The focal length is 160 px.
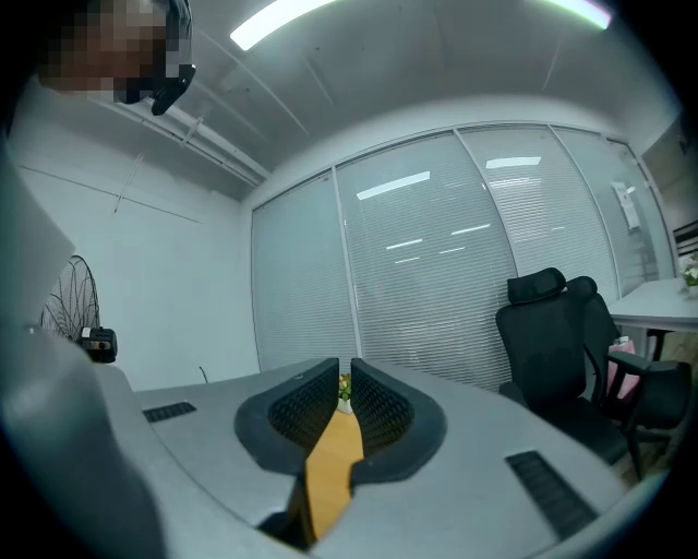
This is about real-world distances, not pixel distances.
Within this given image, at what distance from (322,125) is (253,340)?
2.556 meters

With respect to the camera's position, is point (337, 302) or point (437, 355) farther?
point (337, 302)

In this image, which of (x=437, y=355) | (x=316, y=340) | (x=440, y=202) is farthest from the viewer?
(x=316, y=340)

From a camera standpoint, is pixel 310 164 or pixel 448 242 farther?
pixel 310 164

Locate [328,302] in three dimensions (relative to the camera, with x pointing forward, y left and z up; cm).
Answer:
(123.7, 14.3, -19.9)

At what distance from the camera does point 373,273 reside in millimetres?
1131

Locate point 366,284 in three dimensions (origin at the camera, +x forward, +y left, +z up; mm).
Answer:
(1141, -134, -53)

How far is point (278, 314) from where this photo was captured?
1424mm

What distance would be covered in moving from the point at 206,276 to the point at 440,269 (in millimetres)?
2037

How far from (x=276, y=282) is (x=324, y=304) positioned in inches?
22.25

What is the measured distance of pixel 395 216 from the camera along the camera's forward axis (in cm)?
111.4

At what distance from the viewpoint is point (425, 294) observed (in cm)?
98.1

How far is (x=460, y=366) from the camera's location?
2.734 feet

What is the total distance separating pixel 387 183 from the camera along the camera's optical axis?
1164 millimetres

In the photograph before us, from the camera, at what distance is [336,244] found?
1272 millimetres

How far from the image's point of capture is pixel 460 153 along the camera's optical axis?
953mm

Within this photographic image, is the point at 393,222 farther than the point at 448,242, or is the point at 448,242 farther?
the point at 393,222

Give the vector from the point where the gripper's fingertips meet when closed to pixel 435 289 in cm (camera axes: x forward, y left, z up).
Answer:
(85.4, -55.8, -2.9)

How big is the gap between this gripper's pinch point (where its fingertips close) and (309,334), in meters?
1.274

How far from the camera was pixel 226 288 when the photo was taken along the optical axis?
151.6 centimetres

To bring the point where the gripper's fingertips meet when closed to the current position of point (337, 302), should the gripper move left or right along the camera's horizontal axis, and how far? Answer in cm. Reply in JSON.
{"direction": "left", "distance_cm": 6.8}

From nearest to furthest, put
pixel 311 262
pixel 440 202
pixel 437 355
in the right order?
pixel 437 355 < pixel 440 202 < pixel 311 262

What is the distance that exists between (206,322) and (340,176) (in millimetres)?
1832

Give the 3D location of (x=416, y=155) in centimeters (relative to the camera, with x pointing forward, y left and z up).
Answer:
(109.6, -54.8, 97.2)

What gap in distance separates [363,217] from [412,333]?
0.890 meters

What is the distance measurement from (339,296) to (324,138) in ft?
5.601

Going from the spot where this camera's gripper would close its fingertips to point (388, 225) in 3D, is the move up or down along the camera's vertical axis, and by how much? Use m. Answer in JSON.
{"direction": "up", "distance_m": 0.418}
